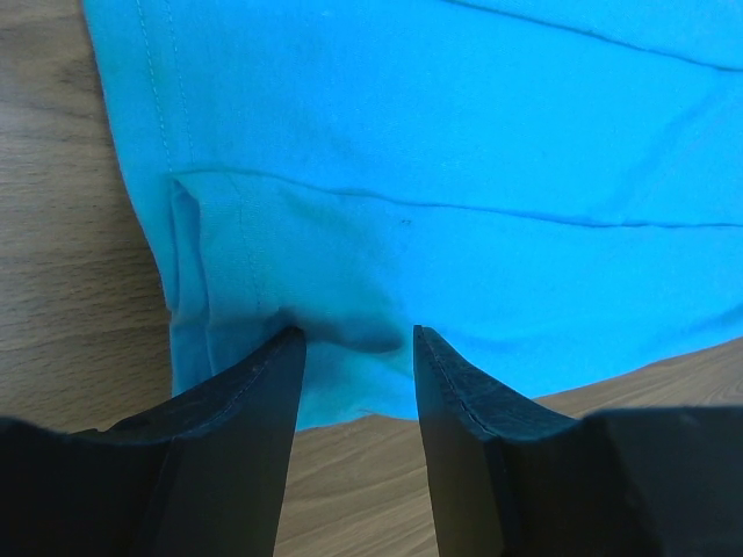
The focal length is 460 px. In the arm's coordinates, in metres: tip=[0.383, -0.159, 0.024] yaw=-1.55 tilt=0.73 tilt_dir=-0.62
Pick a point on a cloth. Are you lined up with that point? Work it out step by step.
Cloth: at (504, 174)
Going straight down, the gripper lands at: (346, 325)
Offset right in the image ≈ 0.068 m
Offset up in the image ≈ 0.047 m
Image right, in the arm's axes = (cos(yaw), sin(yaw)) = (cos(-1.55), sin(-1.55)) = (0.021, -1.000)
Image up, in the arm's axes = (-sin(yaw), cos(yaw)) = (1.000, 0.021)
Move = offset right × image right + offset up × image up = 0.068 × (0.021, -1.000) + 0.047 × (1.000, 0.021) = (0.048, -0.067) m
New position = tip + move = (0.383, -0.159) + (0.048, -0.067) = (0.431, -0.226) m
Distance to move = √(0.048² + (-0.067)²) = 0.082 m
Lined up (within 0.02 m)? 0.082 ≥ 0.02, so no
